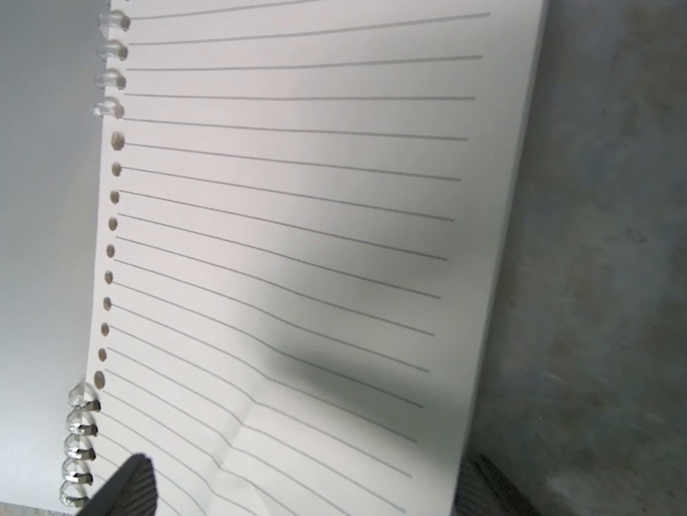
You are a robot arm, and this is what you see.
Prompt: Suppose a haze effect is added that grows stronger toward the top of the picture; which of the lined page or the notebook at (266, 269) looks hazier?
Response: The lined page

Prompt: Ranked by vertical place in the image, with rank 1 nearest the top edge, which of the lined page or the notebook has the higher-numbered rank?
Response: The notebook

